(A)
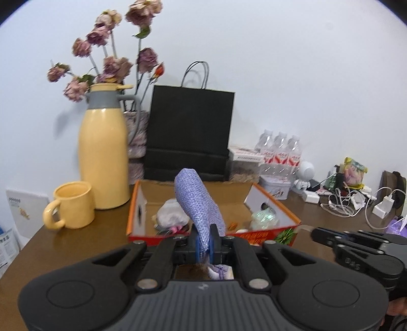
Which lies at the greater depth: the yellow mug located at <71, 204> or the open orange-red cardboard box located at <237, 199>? open orange-red cardboard box
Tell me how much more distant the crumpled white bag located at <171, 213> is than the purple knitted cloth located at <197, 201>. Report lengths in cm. 23.7
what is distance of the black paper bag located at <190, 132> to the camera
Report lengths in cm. 55.9
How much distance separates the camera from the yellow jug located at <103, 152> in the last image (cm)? 39.6
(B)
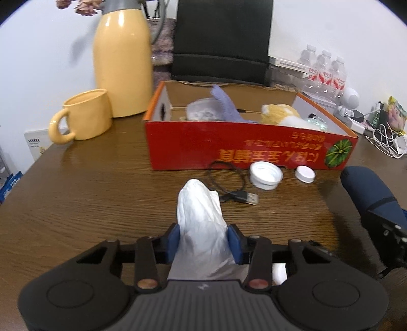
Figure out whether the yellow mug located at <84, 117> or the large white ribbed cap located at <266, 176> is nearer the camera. large white ribbed cap
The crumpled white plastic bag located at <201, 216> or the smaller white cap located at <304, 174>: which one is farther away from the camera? smaller white cap
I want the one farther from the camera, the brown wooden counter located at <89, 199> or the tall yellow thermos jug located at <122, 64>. tall yellow thermos jug
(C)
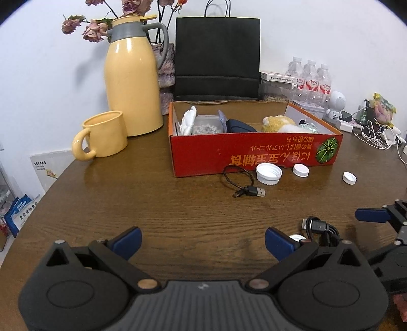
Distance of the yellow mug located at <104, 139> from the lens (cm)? 34.1
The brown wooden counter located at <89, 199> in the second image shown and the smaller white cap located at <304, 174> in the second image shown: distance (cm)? 28.9
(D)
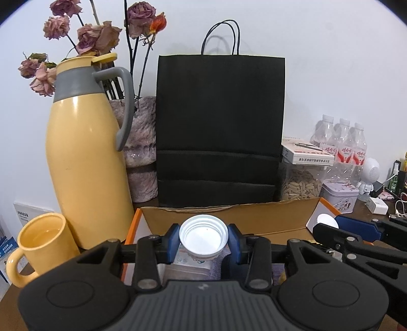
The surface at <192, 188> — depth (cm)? 40.5
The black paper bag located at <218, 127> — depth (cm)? 35.5
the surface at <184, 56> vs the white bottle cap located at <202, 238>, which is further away surface at <184, 56>
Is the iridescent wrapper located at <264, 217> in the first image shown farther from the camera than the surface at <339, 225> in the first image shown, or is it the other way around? surface at <339, 225> in the first image shown
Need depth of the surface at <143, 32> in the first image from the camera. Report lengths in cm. 31.8
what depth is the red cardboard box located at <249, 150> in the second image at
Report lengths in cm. 23.1
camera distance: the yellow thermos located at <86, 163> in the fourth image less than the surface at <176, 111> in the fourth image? yes
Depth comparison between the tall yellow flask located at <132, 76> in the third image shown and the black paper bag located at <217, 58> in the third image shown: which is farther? black paper bag
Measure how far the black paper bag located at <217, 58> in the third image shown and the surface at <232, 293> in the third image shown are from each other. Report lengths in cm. 58.1
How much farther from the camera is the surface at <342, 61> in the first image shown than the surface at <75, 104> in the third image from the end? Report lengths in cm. 31.0
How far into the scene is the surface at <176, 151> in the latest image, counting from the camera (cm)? 38.0
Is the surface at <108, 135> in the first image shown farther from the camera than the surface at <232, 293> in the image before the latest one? yes
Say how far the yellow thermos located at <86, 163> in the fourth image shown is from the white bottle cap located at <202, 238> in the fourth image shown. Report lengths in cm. 20.1
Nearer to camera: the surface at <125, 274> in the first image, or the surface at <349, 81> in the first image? surface at <125, 274> in the first image
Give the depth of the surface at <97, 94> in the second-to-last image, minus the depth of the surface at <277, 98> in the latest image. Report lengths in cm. 31.0
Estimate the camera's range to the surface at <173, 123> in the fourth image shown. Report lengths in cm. 36.0
